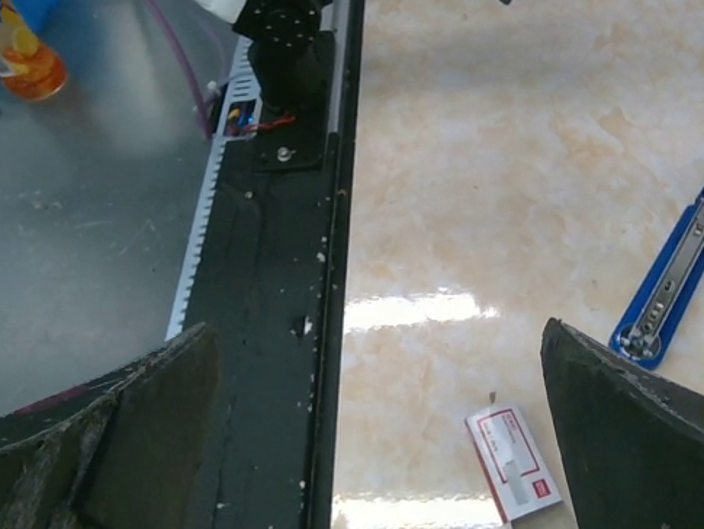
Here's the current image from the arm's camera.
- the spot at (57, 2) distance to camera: 779 mm
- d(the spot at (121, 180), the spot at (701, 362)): 539 mm
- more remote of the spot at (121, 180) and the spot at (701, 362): The spot at (121, 180)
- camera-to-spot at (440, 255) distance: 468 mm
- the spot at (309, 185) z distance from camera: 532 mm
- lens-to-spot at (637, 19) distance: 562 mm
